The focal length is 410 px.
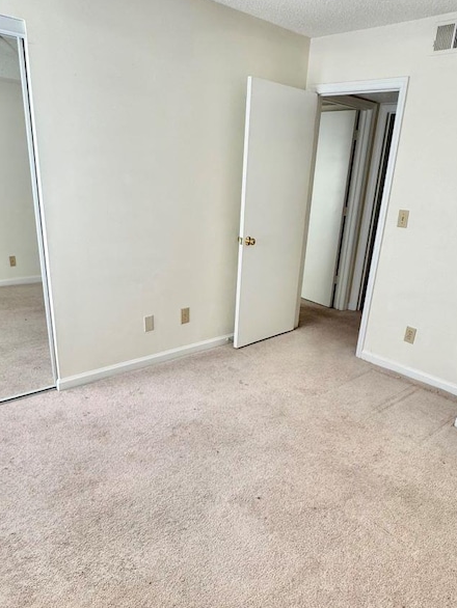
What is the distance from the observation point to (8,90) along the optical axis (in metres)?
2.32

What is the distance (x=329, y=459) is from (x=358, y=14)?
2.71 meters

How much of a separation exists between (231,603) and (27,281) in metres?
2.26

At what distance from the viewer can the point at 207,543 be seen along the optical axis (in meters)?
1.62

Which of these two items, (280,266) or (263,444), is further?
(280,266)

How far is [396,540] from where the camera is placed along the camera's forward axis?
163 cm

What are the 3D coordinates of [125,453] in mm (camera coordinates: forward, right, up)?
(2116, -509, -751)

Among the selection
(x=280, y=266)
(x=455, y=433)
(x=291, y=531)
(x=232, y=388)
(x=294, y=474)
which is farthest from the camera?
(x=280, y=266)

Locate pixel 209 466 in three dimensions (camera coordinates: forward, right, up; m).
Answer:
(2.04, -0.09, -0.80)

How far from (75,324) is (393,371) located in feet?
7.40

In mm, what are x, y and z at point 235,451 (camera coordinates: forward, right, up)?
(2144, 42, -765)

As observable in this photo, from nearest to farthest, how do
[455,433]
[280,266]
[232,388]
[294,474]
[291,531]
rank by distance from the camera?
[291,531] → [294,474] → [455,433] → [232,388] → [280,266]

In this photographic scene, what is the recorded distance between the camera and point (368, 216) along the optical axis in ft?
13.5

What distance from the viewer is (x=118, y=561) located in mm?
1548

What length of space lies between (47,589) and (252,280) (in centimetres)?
230

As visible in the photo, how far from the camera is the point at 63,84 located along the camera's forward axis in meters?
2.25

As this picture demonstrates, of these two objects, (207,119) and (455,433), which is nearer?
(455,433)

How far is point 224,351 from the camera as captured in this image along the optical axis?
332 centimetres

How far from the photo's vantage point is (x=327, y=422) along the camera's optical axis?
7.91ft

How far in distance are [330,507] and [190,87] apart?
2.55 m

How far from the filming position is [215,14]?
8.78 ft

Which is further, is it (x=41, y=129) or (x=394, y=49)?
(x=394, y=49)

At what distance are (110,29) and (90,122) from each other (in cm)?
51
